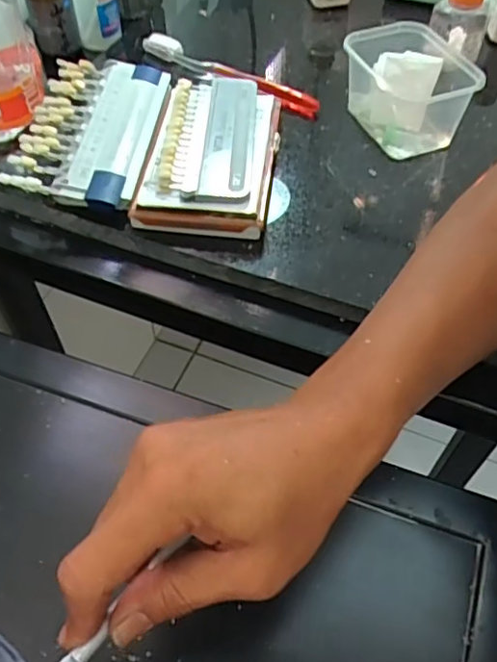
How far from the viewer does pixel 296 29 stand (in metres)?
0.65

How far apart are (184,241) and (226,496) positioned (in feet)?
0.79

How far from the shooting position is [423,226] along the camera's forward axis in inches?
17.04

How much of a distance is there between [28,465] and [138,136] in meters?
0.27

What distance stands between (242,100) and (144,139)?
85 millimetres

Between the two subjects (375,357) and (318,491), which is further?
(375,357)

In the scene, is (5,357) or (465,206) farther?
(5,357)

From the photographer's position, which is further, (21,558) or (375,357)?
(21,558)

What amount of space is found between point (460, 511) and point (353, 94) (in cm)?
35.1

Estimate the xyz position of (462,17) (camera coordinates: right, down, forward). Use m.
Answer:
(0.199, -0.290, 0.551)

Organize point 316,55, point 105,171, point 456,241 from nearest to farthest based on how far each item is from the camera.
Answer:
point 456,241
point 105,171
point 316,55

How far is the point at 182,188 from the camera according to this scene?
426 mm

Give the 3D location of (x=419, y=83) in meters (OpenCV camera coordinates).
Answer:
(0.142, -0.206, 0.493)

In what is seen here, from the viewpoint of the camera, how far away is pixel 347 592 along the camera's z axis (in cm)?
35.3

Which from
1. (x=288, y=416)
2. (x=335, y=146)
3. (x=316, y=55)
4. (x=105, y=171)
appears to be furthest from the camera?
(x=316, y=55)

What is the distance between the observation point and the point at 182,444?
251 mm

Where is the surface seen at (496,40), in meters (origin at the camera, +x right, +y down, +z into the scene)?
(0.250, -0.293, 0.598)

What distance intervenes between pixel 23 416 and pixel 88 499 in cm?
8.2

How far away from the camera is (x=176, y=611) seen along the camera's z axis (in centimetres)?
24.9

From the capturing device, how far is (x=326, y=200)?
1.471 ft

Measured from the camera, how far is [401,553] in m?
0.36

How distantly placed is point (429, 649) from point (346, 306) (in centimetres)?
21.3

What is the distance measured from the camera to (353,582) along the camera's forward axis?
0.36 metres
